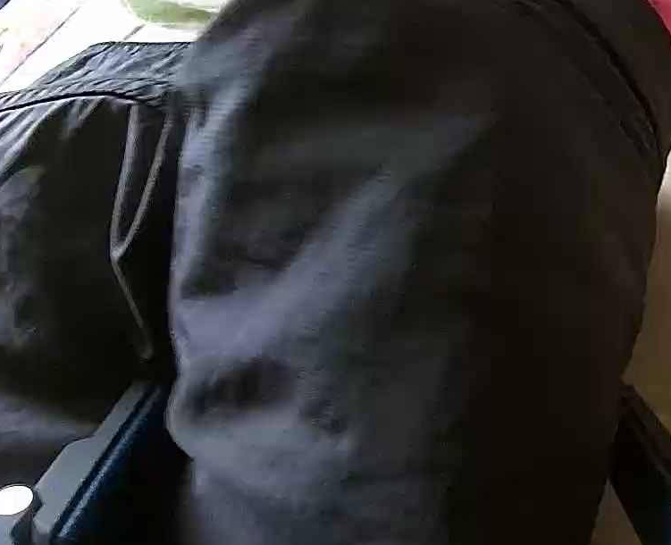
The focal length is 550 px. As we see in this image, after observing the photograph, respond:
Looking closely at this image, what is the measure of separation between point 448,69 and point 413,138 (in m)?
0.013

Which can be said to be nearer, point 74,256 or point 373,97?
point 373,97

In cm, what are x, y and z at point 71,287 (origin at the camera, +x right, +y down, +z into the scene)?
(-6.8, 0.4, 13.4)

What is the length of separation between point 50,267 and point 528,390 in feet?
0.392

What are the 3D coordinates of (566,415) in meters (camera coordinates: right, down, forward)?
(0.034, 0.022, 0.077)

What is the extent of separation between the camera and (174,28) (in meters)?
0.251

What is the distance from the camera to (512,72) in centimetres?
8.0

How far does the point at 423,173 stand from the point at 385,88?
0.61 inches

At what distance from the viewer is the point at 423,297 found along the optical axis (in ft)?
0.244

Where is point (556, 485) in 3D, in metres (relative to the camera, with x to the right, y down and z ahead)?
(0.033, 0.033, 0.076)

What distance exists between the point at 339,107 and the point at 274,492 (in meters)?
0.058

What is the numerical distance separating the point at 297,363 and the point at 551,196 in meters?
0.044

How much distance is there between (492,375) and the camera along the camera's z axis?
0.238 feet

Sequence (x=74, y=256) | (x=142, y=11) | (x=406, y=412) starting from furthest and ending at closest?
(x=142, y=11), (x=74, y=256), (x=406, y=412)

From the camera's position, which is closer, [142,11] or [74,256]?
[74,256]

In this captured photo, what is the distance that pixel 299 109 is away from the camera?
3.34 inches

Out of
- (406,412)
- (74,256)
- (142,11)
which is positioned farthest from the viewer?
(142,11)

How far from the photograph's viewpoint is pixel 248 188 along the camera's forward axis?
8.7 cm

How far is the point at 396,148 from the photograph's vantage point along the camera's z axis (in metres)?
0.080

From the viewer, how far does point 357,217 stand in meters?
0.079

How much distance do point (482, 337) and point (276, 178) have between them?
1.53 inches

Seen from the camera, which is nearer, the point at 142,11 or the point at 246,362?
the point at 246,362

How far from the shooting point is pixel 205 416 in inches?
3.43
